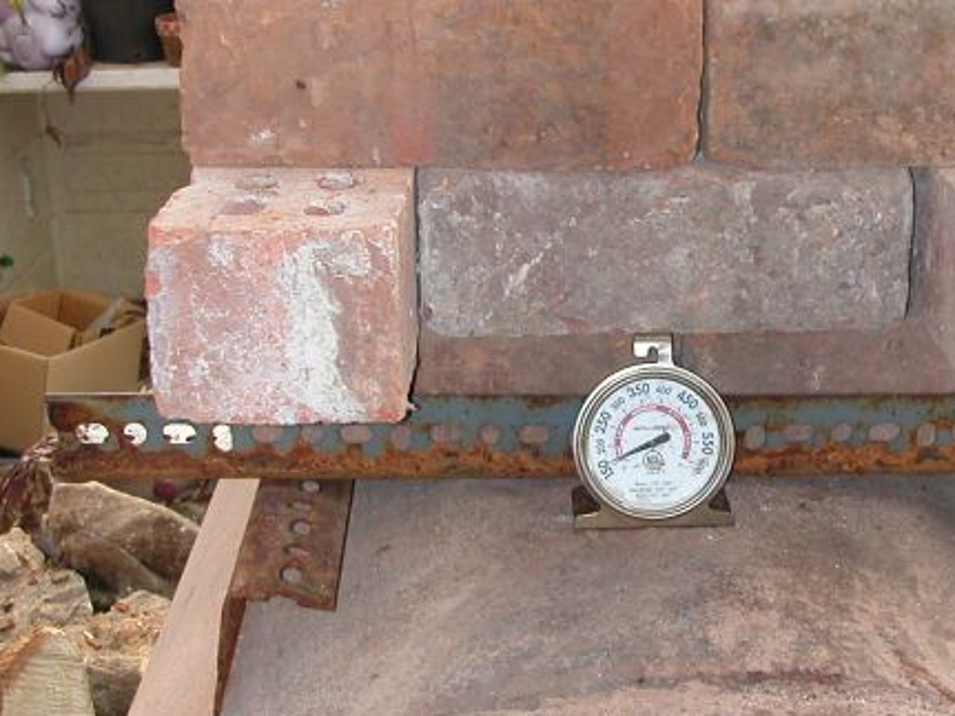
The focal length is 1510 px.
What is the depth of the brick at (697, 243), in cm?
67.0
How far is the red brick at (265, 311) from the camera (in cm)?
62.9
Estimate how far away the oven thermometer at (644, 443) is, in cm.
60.9
